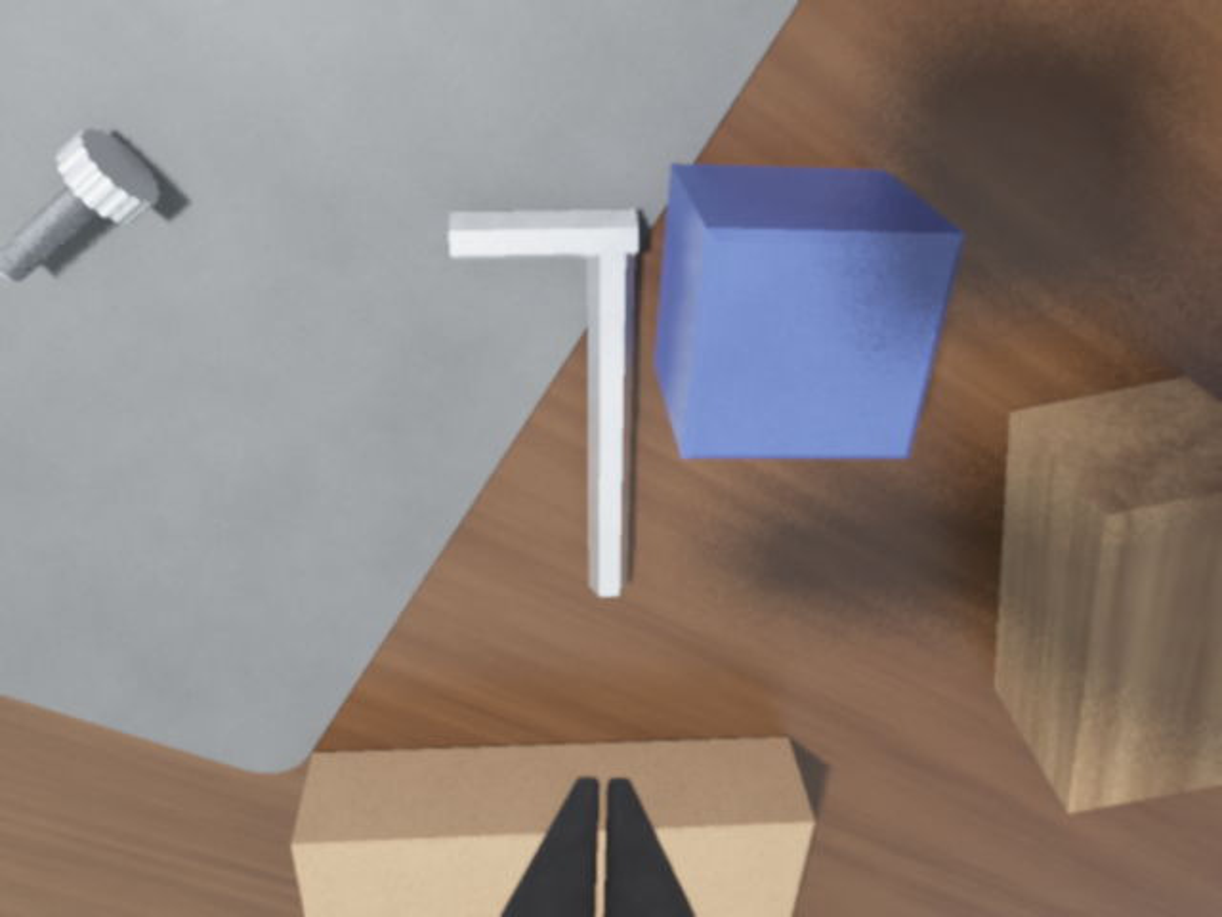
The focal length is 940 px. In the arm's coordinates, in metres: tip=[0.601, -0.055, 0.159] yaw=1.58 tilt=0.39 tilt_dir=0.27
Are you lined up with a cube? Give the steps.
Cube: at (799, 310)
Where the gripper would land: (563, 412)
Gap right in the image ≈ 0.034 m
Gap up in the image ≈ 0.040 m
Image right, in the arm's axes = (cos(yaw), sin(yaw)) = (cos(1.58), sin(1.58)) = (-0.009, 1.000)
Image up, in the arm's axes = (-sin(yaw), cos(yaw)) = (-1.000, -0.009)
Move = gap right × image right + gap up × image up = 0.034 × (-0.009, 1.000) + 0.040 × (-1.000, -0.009) = (-0.040, 0.034) m
New position = tip + move = (0.601, -0.055) + (-0.040, 0.034) = (0.561, -0.021) m
Length of the move = √((-0.040)² + 0.034²) = 0.052 m
Lined up (within 0.02 m)? 0.052 ≥ 0.02, so no
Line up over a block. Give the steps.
Block: at (1116, 593)
Where the gripper would land: (563, 412)
Gap right in the image ≈ 0.103 m
Gap up in the image ≈ -0.018 m
Image right, in the arm's axes = (cos(yaw), sin(yaw)) = (cos(1.58), sin(1.58)) = (-0.009, 1.000)
Image up, in the arm's axes = (-sin(yaw), cos(yaw)) = (-1.000, -0.009)
Move = gap right × image right + gap up × image up = 0.103 × (-0.009, 1.000) + (-0.018) × (-1.000, -0.009) = (0.017, 0.103) m
New position = tip + move = (0.601, -0.055) + (0.017, 0.103) = (0.618, 0.048) m
Length of the move = √(0.017² + 0.103²) = 0.104 m
Lined up before the move (within 0.02 m)? 0.104 ≥ 0.02, so no
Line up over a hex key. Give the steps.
Hex key: at (606, 348)
Where the gripper would land: (563, 412)
Gap right in the image ≈ 0.008 m
Gap up in the image ≈ 0.019 m
Image right, in the arm's axes = (cos(yaw), sin(yaw)) = (cos(1.58), sin(1.58)) = (-0.009, 1.000)
Image up, in the arm's axes = (-sin(yaw), cos(yaw)) = (-1.000, -0.009)
Move = gap right × image right + gap up × image up = 0.008 × (-0.009, 1.000) + 0.019 × (-1.000, -0.009) = (-0.019, 0.008) m
New position = tip + move = (0.601, -0.055) + (-0.019, 0.008) = (0.582, -0.047) m
Length of the move = √((-0.019)² + 0.008²) = 0.021 m
Lined up before the move (within 0.02 m)? 0.021 ≥ 0.02, so no
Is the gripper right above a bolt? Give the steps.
Bolt: at (90, 191)
Where the gripper would land: (563, 412)
Gap right in the image ≈ -0.075 m
Gap up in the image ≈ 0.050 m
Image right, in the arm's axes = (cos(yaw), sin(yaw)) = (cos(1.58), sin(1.58)) = (-0.009, 1.000)
Image up, in the arm's axes = (-sin(yaw), cos(yaw)) = (-1.000, -0.009)
Move = gap right × image right + gap up × image up = -0.075 × (-0.009, 1.000) + 0.050 × (-1.000, -0.009) = (-0.049, -0.075) m
New position = tip + move = (0.601, -0.055) + (-0.049, -0.075) = (0.552, -0.130) m
Length of the move = √((-0.049)² + (-0.075)²) = 0.090 m
Lined up (within 0.02 m)? 0.090 ≥ 0.02, so no
